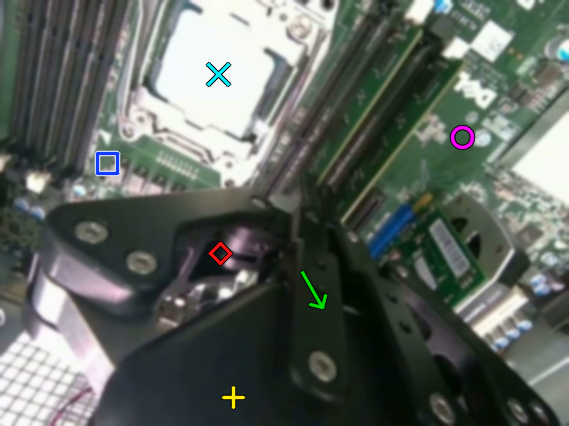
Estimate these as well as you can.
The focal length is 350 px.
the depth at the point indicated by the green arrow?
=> Approximately 0.080 m
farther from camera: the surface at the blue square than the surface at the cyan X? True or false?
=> True
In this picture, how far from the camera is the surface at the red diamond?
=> Approximately 0.112 m
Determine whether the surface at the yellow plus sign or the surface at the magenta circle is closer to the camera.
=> The surface at the yellow plus sign
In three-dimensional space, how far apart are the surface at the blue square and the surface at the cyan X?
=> Approximately 0.080 m
